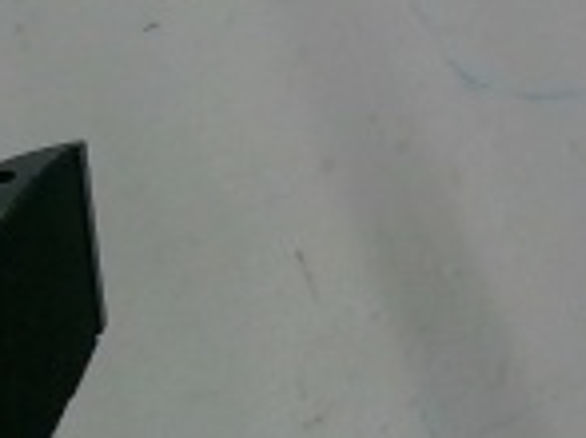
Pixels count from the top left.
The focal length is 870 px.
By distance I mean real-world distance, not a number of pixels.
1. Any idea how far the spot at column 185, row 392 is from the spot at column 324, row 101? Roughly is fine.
Straight line: 4 inches.
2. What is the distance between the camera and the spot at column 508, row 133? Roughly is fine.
Around 10 inches.
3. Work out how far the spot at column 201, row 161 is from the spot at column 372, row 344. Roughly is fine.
About 3 inches, straight-line.
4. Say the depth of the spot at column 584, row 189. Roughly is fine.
Depth: 9 inches.
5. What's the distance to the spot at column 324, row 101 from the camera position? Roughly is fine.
10 inches or so.
